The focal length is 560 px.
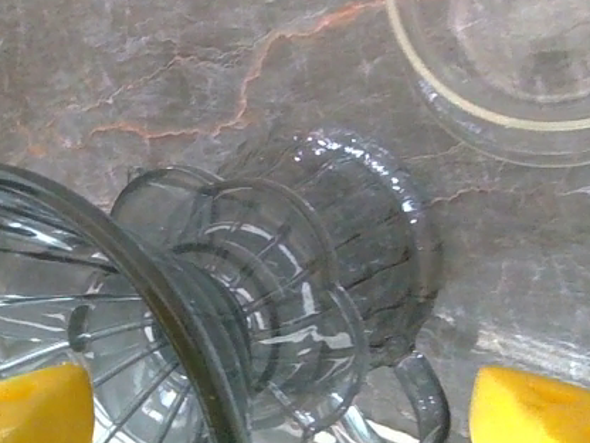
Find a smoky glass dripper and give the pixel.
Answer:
(34, 318)

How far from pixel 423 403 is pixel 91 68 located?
233 mm

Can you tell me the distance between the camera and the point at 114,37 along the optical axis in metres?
0.283

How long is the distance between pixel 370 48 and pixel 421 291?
0.335 ft

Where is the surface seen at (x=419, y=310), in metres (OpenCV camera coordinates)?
(0.049, 0.035, 0.222)

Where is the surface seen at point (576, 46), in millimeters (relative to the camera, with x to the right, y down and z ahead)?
(103, -64, 200)

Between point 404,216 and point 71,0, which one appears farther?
point 71,0

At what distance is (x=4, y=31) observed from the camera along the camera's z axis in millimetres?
314

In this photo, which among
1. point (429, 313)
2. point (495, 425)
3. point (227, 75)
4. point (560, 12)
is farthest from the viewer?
point (227, 75)

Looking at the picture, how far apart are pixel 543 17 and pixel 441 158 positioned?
0.211ft

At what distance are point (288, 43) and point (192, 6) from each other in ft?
0.181

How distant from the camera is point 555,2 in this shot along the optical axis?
200mm

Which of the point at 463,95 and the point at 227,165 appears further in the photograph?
the point at 227,165

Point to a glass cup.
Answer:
[382, 274]

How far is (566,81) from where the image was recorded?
8.03 inches

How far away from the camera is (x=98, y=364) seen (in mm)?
142

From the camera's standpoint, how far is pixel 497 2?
208 millimetres

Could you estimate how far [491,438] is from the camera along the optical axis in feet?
0.291

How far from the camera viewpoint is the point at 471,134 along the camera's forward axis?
22.1 centimetres
